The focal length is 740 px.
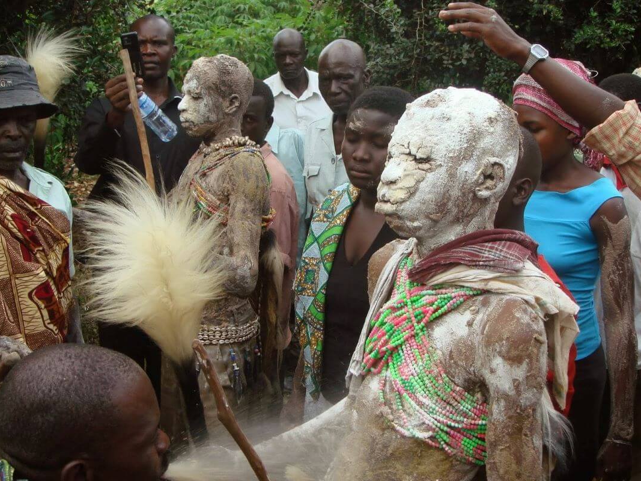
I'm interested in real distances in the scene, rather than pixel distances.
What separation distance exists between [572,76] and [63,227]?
227 cm

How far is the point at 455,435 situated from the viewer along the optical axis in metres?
1.96

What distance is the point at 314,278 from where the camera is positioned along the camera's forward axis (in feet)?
10.9

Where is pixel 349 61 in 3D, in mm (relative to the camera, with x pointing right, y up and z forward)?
(217, 1318, 5441)

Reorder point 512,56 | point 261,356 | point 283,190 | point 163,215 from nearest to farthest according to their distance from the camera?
point 512,56, point 163,215, point 261,356, point 283,190

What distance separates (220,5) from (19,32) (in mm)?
6280

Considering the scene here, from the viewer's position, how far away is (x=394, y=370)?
2.07m

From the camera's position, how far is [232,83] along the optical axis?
3.77 m

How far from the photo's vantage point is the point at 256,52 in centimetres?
891

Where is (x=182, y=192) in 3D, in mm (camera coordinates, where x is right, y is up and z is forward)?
(-701, 245, 3731)

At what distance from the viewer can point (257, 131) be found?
521cm

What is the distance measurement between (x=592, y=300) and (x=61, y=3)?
4.27m

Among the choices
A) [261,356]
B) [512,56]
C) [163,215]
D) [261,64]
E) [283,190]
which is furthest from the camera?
[261,64]

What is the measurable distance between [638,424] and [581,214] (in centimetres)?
124

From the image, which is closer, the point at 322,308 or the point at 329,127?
the point at 322,308

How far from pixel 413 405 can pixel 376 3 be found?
696 cm

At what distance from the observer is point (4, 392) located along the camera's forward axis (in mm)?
1636

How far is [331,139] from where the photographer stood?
552 centimetres

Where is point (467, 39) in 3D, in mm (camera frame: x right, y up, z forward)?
(1490, 2037, 7518)

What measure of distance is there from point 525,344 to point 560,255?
1.44m

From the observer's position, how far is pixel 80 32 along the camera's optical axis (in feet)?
18.3

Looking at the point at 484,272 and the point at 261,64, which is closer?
the point at 484,272
